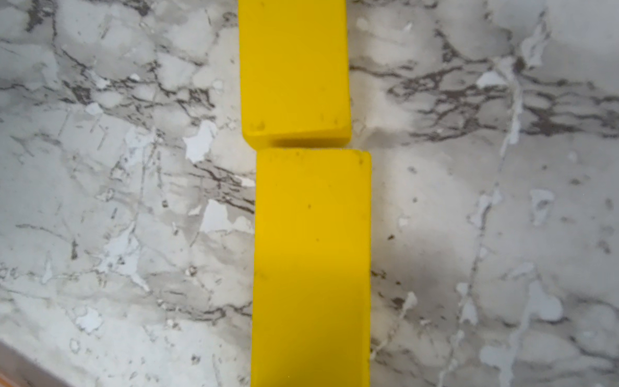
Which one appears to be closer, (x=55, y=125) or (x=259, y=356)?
(x=259, y=356)

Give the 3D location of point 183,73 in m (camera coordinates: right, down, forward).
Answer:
(-0.040, -0.035, 0.115)

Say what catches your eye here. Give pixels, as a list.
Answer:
- loose yellow block (311, 300)

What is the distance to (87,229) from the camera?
0.364 ft

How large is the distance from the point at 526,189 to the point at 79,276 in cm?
13.7

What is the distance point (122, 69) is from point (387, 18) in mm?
85

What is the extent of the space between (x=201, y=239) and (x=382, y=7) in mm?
85

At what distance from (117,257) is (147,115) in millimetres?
44

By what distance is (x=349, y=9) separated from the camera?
0.113 meters

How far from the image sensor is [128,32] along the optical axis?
0.390ft

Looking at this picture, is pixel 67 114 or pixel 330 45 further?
pixel 67 114

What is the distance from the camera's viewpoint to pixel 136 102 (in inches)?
4.54

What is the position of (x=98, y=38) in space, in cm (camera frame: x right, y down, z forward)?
(-7.0, -4.7, 12.0)

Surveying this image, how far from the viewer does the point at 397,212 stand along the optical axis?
0.102 m

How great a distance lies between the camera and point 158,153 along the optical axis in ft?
0.367

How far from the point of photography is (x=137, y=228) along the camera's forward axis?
0.358 feet

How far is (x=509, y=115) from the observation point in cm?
10.3
